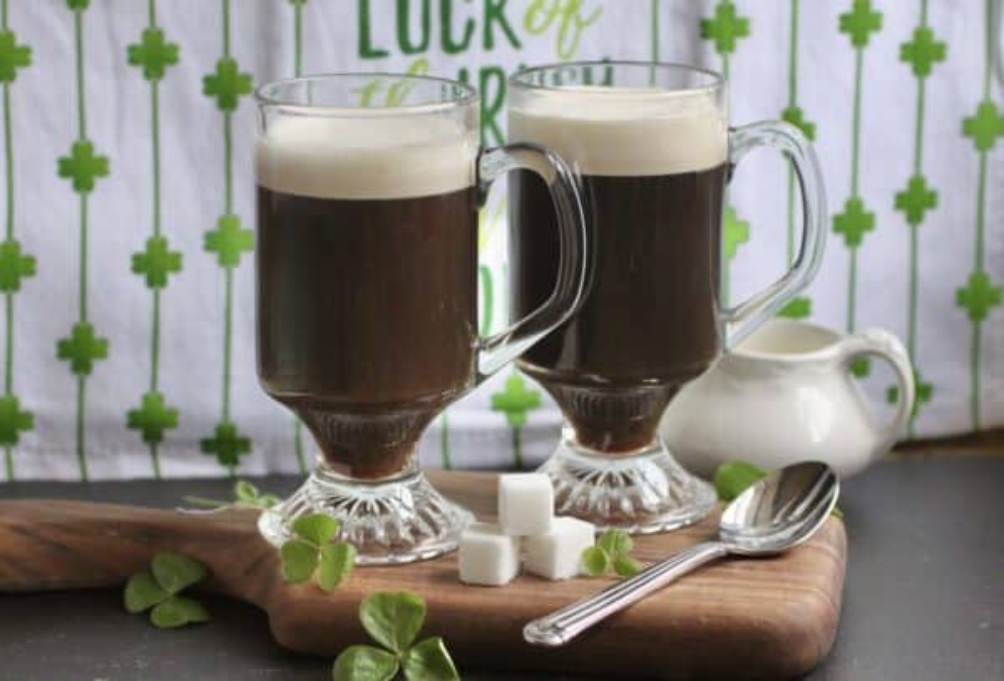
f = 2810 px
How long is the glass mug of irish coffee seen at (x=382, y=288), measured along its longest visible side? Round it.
14 centimeters
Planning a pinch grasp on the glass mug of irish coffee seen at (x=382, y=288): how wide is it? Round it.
9 centimeters
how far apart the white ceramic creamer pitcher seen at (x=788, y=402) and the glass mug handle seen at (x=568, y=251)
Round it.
13 centimeters
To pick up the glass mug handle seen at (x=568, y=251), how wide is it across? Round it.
4 centimeters
